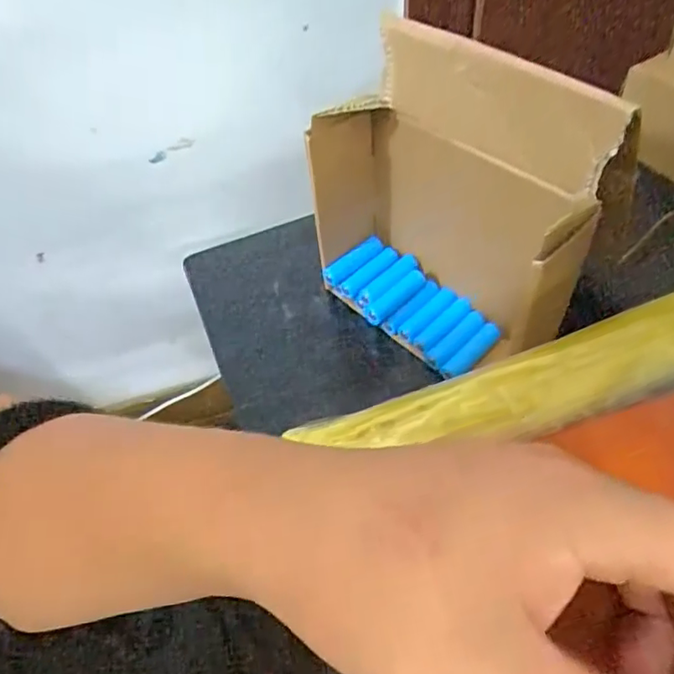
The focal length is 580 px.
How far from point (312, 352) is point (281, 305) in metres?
0.043

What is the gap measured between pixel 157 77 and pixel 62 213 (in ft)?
0.679

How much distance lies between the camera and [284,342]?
432 mm

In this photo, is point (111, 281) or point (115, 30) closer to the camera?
point (115, 30)

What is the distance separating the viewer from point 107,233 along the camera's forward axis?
68.9 cm

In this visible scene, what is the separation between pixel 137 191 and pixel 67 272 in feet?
0.482

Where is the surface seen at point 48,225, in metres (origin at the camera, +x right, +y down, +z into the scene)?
(-0.337, -0.131, 0.674)

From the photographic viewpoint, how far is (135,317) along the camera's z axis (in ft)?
2.513

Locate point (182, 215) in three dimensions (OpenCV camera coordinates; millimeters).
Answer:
(-189, -148, 707)

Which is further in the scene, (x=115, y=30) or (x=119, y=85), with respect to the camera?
(x=119, y=85)

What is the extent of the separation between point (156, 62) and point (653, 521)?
1.767ft

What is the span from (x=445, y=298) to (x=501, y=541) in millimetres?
285

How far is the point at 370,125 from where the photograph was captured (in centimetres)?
35.8

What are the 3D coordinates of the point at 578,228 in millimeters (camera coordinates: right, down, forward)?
(116, -52, 277)

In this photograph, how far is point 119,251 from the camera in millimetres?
706

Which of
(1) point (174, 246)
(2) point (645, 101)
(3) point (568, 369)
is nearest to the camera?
(3) point (568, 369)

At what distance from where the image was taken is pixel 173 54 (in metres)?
0.509

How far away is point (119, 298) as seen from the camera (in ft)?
2.446

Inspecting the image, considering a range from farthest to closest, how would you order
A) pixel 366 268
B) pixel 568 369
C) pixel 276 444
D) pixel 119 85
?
1. pixel 119 85
2. pixel 366 268
3. pixel 568 369
4. pixel 276 444

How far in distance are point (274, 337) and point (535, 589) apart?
317mm

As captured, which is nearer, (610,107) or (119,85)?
(610,107)

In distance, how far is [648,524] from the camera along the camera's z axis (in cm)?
13.3

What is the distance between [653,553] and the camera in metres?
0.132
